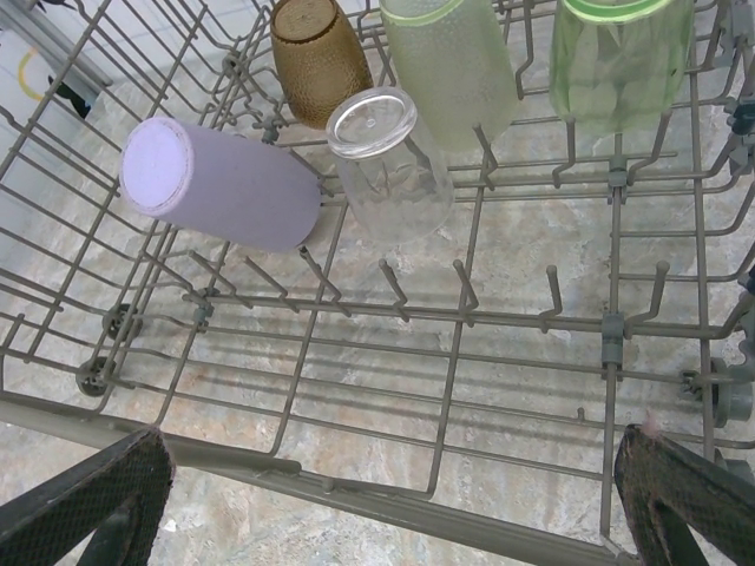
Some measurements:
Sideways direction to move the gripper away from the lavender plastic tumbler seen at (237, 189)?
right
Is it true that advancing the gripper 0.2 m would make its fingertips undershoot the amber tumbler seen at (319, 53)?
yes
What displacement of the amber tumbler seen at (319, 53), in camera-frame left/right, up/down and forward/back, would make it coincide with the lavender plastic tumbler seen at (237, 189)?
0.049 m to the left, 0.099 m down, 0.022 m back
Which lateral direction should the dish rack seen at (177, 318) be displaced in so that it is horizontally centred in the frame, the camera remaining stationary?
right
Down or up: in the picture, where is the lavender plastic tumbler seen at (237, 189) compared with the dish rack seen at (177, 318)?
up
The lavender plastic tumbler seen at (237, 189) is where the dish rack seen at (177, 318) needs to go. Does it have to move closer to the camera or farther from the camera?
closer
